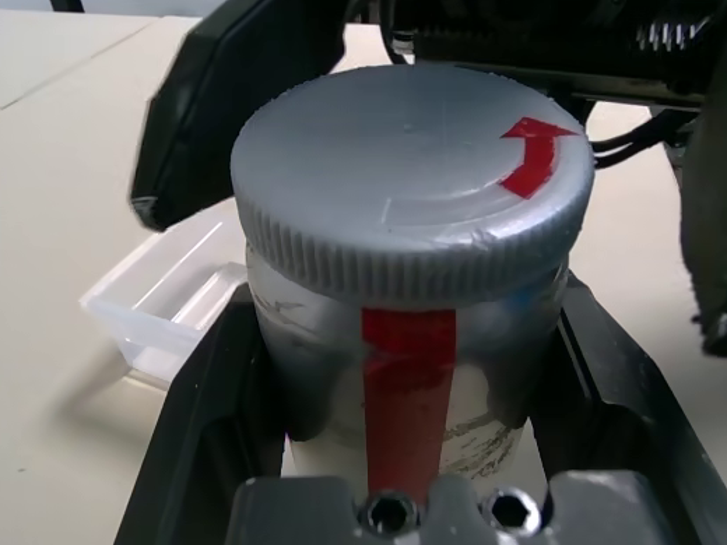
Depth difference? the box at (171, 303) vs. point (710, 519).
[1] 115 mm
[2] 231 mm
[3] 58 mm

[2]

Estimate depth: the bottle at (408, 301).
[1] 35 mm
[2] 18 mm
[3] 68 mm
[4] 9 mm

[3]

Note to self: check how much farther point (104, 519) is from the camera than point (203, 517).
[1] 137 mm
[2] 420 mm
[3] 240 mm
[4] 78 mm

[1]

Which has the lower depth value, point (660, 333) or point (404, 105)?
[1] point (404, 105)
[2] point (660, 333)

[1]

